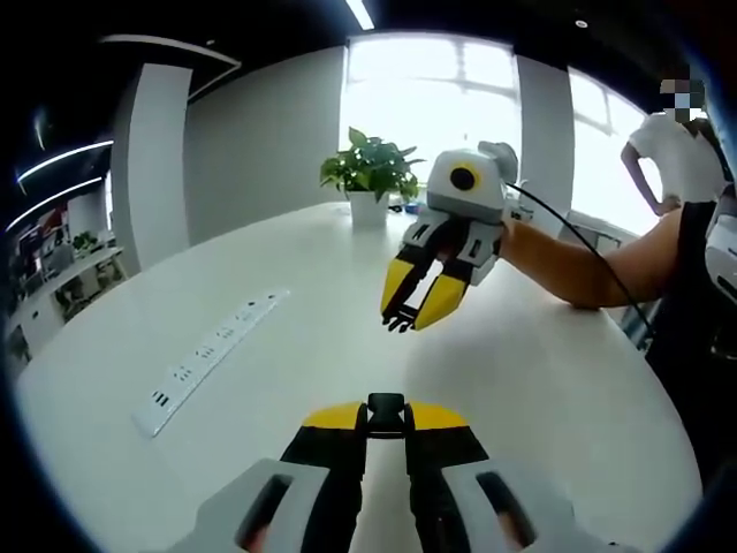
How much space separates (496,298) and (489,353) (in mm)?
148

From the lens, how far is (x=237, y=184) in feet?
6.95

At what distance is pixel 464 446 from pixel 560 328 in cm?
32.2

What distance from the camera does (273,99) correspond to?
172.7cm

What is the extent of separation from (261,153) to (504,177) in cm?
253.9

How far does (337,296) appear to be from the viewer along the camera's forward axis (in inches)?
14.45

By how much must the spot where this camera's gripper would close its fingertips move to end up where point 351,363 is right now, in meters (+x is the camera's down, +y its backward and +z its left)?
(0.024, -0.113, 0.025)

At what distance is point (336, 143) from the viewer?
76.97 inches

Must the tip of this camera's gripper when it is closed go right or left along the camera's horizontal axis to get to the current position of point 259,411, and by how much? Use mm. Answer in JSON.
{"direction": "left", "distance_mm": 100}

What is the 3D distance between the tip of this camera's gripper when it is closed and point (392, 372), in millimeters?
108

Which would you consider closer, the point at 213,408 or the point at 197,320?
the point at 213,408

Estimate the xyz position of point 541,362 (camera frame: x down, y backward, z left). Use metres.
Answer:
(0.083, -0.227, -0.186)

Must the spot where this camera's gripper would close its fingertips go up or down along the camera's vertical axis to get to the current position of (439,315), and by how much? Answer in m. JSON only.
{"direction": "up", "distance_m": 0.032}

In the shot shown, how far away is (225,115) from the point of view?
70.36 inches

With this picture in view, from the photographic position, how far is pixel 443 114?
1.79 metres

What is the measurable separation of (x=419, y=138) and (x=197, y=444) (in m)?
2.43

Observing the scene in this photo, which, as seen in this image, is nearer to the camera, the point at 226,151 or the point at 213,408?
the point at 213,408

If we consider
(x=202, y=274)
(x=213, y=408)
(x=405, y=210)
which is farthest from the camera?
(x=405, y=210)

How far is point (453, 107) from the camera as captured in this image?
1739 millimetres

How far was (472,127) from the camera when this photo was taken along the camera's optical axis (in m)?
1.78

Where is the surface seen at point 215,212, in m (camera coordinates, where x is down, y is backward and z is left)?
(-0.868, -2.200, 1.841)

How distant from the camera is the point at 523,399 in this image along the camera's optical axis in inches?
7.26

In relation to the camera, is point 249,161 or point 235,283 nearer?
point 235,283

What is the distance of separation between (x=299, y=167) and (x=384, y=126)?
2.939ft

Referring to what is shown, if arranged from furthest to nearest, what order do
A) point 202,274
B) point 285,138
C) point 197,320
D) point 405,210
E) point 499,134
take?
point 285,138 > point 499,134 > point 405,210 > point 202,274 > point 197,320

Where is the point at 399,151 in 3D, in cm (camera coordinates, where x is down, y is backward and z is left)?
(-50.5, -79.1, -7.1)

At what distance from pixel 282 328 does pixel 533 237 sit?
359 millimetres
